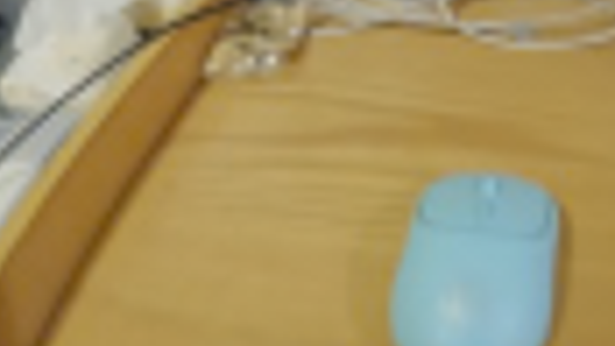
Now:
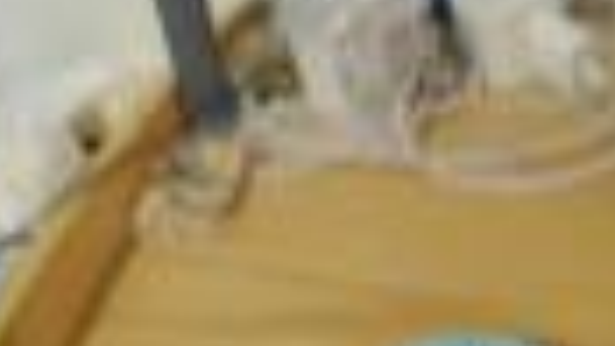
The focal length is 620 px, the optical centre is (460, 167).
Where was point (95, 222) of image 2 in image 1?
[170, 65]
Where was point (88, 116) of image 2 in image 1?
[143, 6]
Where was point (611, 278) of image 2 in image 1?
[610, 114]
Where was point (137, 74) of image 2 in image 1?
out of view
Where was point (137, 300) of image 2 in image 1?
[208, 124]
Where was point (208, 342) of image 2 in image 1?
[273, 151]
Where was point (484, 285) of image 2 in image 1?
[506, 113]
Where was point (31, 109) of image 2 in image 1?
out of view
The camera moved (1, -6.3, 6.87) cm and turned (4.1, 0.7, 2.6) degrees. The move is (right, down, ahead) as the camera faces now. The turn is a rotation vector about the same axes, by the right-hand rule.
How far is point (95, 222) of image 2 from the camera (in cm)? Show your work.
Match in image 1: (170, 65)
Lens distortion: too large to triangulate
Depth ≈ 29.3 cm
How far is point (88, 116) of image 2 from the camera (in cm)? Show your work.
Match in image 1: (143, 6)
Lens distortion: too large to triangulate
Depth ≈ 51.3 cm
